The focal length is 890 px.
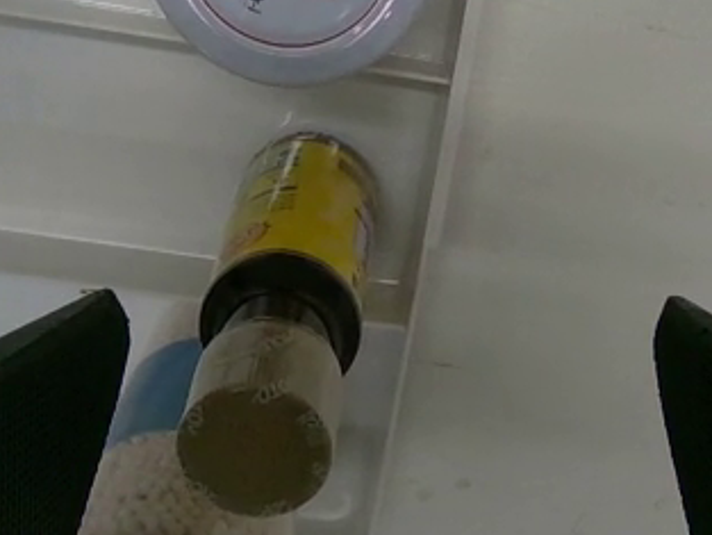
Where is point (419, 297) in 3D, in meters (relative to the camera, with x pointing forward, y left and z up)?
(0.313, -0.023, -0.010)

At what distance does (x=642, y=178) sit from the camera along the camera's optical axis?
29.9 centimetres

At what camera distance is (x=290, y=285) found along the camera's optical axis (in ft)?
0.643

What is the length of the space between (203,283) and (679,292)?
0.169 metres

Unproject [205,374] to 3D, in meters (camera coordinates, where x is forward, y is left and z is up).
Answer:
(0.169, 0.027, -0.020)

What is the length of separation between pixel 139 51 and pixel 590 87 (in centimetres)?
14.6

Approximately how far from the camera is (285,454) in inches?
6.41

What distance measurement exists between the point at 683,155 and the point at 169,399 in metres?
0.185

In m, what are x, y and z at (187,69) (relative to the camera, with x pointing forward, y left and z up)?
(0.286, 0.053, 0.063)

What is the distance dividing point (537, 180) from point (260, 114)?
0.096 m

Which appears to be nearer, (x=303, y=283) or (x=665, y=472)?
(x=303, y=283)

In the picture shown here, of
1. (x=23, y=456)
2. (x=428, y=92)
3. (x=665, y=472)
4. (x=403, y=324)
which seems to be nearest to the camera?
(x=23, y=456)

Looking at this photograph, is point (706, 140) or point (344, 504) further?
point (344, 504)

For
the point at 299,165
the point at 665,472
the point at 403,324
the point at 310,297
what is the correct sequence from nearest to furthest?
1. the point at 310,297
2. the point at 299,165
3. the point at 403,324
4. the point at 665,472

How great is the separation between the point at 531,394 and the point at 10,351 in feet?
0.798

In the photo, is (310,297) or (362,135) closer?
(310,297)

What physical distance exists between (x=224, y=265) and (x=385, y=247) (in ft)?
0.359

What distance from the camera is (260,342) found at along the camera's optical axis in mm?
173

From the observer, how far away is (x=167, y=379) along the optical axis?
260 mm

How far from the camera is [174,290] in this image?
0.315 metres

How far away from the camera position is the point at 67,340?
131 mm

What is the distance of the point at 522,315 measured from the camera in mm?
320

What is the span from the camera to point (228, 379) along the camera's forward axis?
16.3 cm
